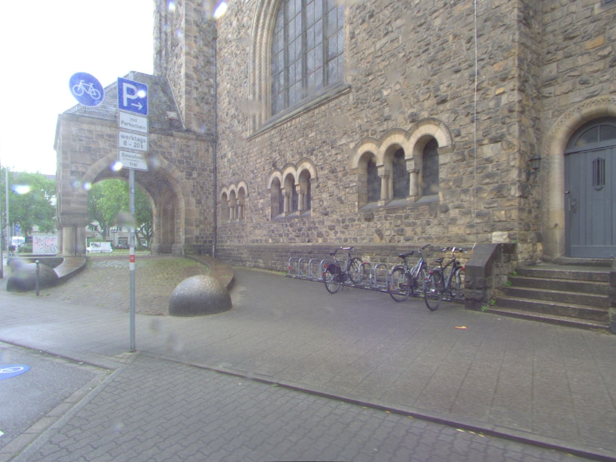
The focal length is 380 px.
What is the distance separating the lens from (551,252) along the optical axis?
807 centimetres

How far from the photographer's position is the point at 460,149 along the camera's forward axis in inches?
343

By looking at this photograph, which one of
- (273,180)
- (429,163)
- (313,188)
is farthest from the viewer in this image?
(273,180)

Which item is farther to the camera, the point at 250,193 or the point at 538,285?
the point at 250,193

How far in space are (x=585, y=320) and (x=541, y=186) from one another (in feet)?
11.1

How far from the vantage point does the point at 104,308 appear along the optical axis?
830cm

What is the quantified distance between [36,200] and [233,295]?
89093mm

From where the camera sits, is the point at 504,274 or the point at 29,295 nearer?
the point at 504,274

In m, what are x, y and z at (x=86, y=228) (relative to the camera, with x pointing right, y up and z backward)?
(-10.18, 0.11, -17.29)

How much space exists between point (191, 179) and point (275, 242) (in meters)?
7.32

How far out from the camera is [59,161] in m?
20.7

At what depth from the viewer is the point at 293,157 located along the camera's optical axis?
47.3 ft

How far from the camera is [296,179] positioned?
14.2 m

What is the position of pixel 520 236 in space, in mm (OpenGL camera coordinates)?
(4253, -112, -7594)

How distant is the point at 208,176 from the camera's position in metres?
20.5

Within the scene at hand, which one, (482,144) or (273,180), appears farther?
(273,180)

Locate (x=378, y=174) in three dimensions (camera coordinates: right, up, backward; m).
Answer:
(2.11, 1.63, -11.41)

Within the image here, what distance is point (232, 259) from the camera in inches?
736

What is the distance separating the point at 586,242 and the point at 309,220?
26.5 ft

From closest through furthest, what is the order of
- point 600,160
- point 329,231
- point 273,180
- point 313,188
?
point 600,160, point 329,231, point 313,188, point 273,180

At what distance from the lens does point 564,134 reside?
314 inches

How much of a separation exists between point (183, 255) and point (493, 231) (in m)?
15.6

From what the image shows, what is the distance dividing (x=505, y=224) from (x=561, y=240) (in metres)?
1.31
